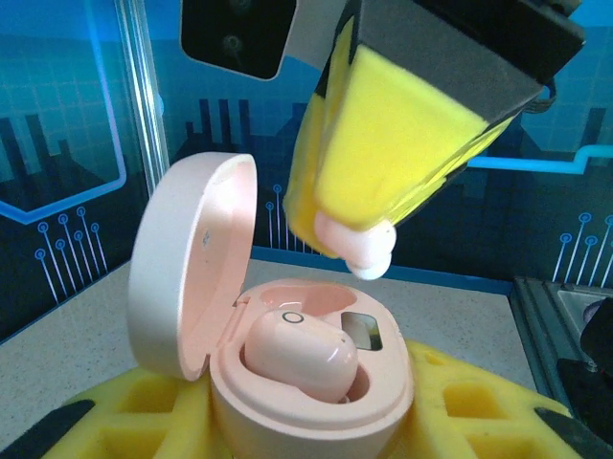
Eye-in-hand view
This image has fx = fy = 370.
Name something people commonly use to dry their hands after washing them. A towel
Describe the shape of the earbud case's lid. Round, like a shallow dome
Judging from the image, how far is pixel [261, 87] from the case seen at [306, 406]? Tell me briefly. Straight line: 68.8 centimeters.
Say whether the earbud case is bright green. No, the case is pale pink.
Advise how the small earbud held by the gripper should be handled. Gently, without squeezing too hard
